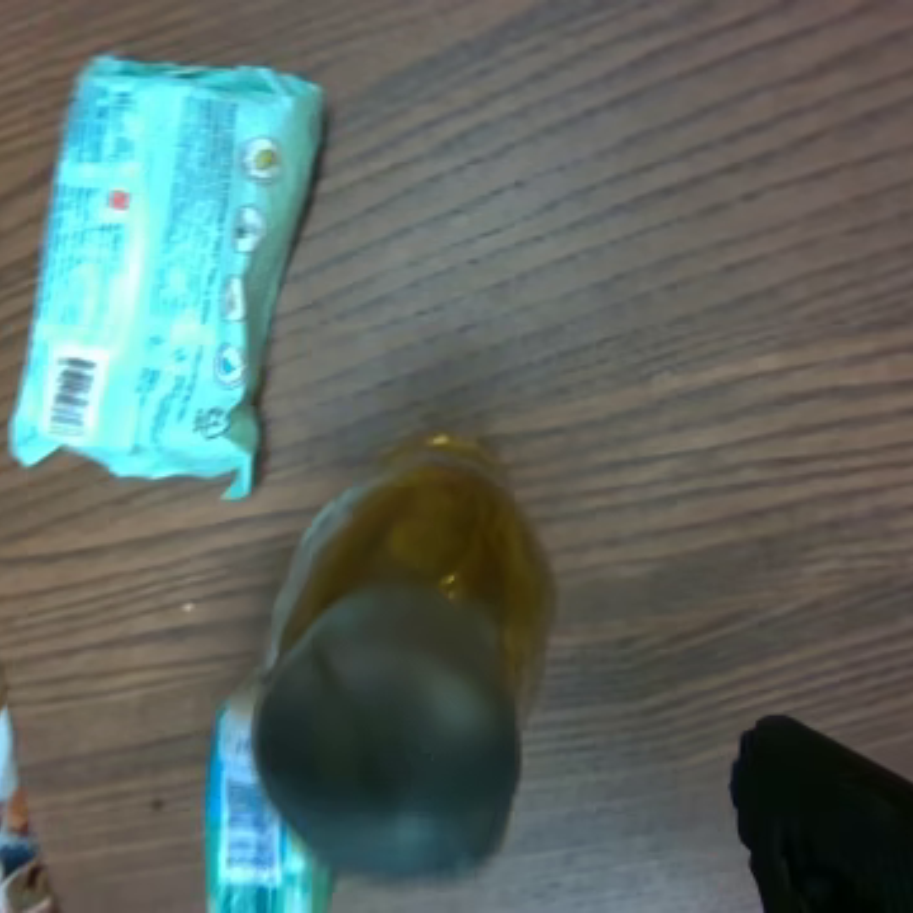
Forward distance along the gripper's pointing direction, fingertips to the yellow bottle in cm?
1.0cm
what sideways move puts the gripper in line with the yellow bottle in cm?
Right: 0.8cm
